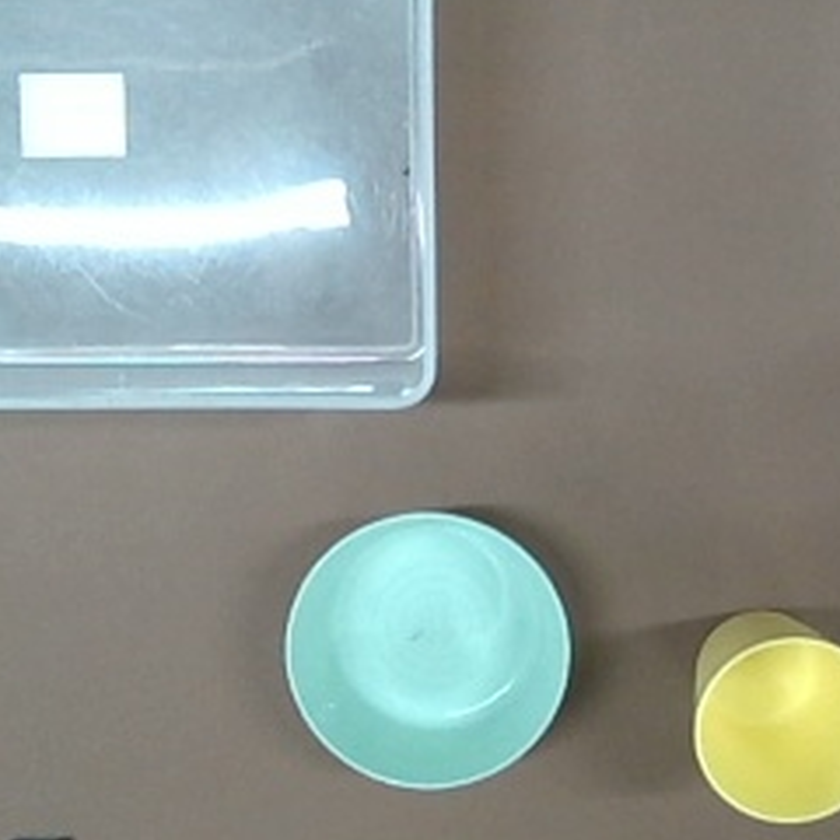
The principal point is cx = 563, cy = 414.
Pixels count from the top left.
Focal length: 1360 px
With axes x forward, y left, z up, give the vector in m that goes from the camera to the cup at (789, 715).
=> (0.608, -0.101, -0.135)
